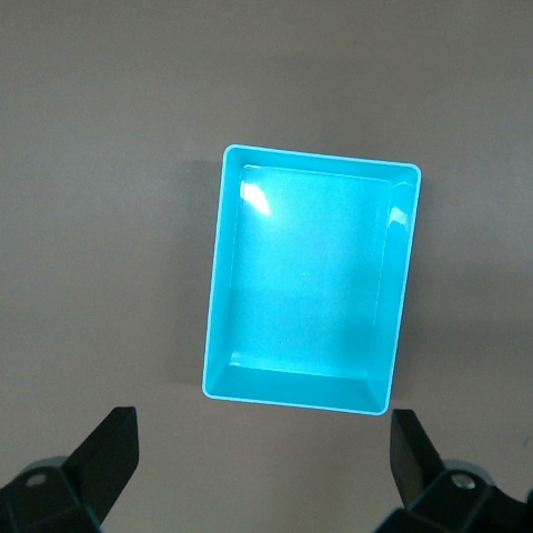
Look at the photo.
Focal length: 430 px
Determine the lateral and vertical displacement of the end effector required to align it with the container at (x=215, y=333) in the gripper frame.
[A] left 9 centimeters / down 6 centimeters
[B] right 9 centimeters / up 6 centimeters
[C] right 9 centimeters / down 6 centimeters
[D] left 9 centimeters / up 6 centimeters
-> [A]
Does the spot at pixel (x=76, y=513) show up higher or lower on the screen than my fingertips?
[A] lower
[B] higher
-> [A]
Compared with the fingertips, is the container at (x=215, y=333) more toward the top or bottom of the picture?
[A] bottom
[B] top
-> [B]
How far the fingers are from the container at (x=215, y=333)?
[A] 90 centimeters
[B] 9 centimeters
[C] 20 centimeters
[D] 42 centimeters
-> [D]
